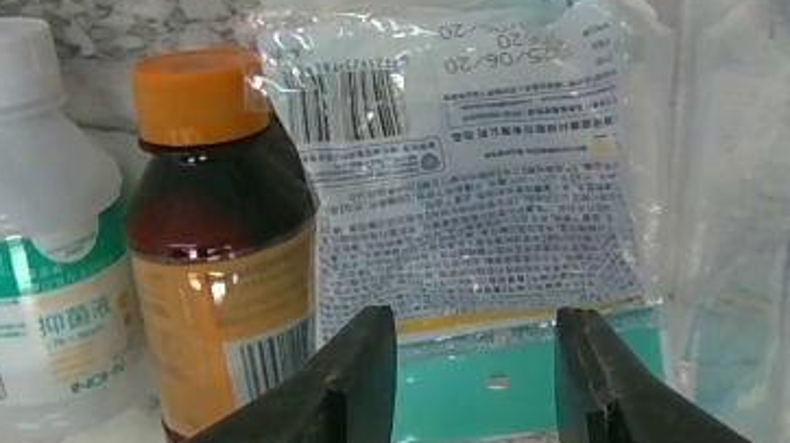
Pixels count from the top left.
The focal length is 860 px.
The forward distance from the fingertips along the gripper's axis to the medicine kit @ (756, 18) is 0.082m.
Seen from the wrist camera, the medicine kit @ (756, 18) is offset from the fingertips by 0.065m to the right.
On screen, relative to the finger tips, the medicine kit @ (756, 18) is higher.
